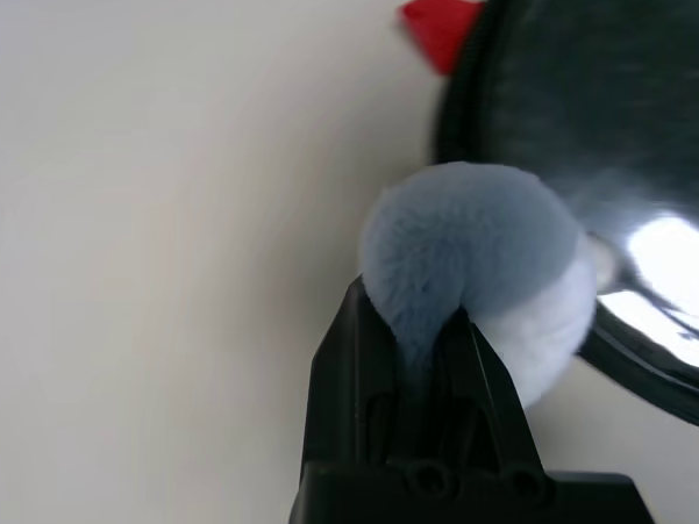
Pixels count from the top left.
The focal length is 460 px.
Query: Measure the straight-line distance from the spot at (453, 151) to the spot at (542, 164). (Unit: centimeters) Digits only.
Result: 3.8
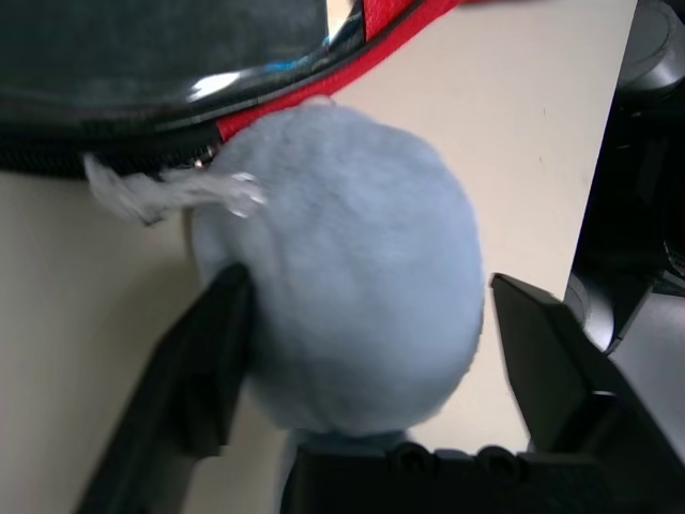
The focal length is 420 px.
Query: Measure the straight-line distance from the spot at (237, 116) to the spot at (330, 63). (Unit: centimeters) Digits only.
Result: 4.0
